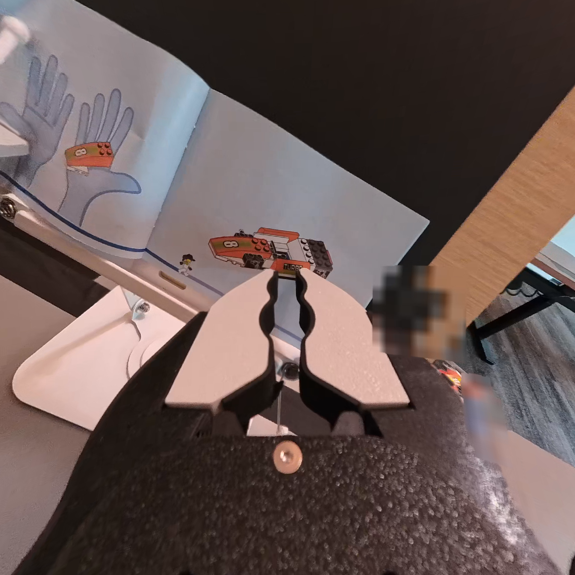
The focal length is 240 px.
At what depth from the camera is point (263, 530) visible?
4.0 centimetres

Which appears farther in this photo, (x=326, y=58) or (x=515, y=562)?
(x=326, y=58)

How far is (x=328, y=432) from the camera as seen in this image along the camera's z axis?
0.306m

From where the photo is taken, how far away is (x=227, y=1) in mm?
109

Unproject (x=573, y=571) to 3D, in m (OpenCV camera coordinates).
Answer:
(0.332, 0.330, 0.281)

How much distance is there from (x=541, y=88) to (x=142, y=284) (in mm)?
215

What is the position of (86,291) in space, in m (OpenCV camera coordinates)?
(-0.248, 0.005, 0.298)

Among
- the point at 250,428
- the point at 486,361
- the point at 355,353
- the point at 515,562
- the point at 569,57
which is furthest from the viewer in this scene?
the point at 486,361

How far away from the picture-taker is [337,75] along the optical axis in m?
0.112

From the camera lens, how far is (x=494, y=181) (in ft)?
0.382

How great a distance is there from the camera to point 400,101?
112mm

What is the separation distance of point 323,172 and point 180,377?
0.112m

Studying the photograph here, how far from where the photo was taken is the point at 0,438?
0.197m

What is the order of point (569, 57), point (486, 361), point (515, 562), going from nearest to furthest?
point (515, 562) < point (569, 57) < point (486, 361)

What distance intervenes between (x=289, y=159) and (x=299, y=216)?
29 millimetres

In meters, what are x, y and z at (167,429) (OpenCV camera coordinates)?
(-0.029, 0.034, 0.058)

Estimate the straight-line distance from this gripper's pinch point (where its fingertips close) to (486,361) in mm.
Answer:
2287

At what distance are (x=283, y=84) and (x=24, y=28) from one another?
13.4cm

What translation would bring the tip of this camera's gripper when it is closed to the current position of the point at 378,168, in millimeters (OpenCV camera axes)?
(46, -51, -24)

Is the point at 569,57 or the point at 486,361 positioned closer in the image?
the point at 569,57

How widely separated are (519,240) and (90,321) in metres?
0.380

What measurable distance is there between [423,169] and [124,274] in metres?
0.170

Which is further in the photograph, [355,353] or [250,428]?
[250,428]

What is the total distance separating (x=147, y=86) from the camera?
11.3 centimetres

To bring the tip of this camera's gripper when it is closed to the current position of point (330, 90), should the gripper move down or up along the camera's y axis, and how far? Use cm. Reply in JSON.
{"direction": "up", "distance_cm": 8.5}

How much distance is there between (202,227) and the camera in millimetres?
139

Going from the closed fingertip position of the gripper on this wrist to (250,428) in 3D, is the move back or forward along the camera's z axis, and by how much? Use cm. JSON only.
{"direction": "forward", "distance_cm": 12.9}
